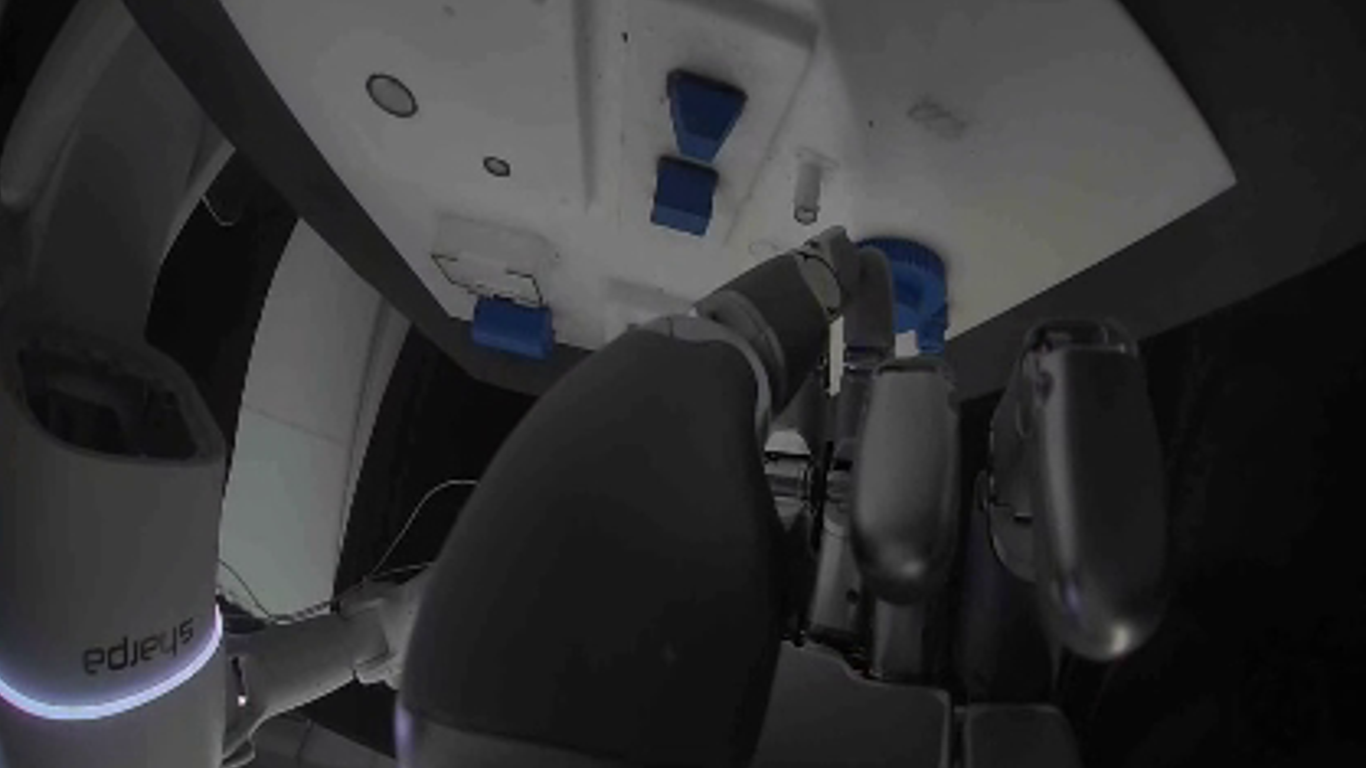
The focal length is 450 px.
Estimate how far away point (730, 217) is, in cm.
18.7
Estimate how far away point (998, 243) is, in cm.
17.3
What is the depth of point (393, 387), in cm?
187.8
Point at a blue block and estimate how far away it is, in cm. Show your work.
Pixel: (707, 109)
Edge pixels: (671, 108), (730, 128)
Apparent span = sqrt((730 - 671)**2 + (128 - 108)**2) = 62 px
Physical span ~ 1.8 cm
Depth = focal length * physical span / apparent span = 450 * 1.8 / 62 = 13.1 cm
